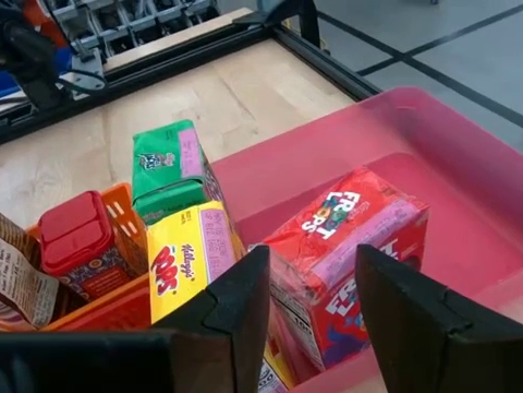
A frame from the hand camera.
Query: Given the green box at x=174, y=183 and the red cereal box at x=364, y=213, which one is farther from the end-effector's fingertips?
Result: The green box.
Query: Taking the pink tray at x=513, y=219 as the fixed target, in which direction, right or left, must the green box at x=174, y=183 travel within the frame?
Result: Right.
Query: Thinking about the red cereal box at x=364, y=213, would the pink tray at x=513, y=219 need to go farther away from the camera or closer to the camera to end up in the same spot?
Result: Closer.
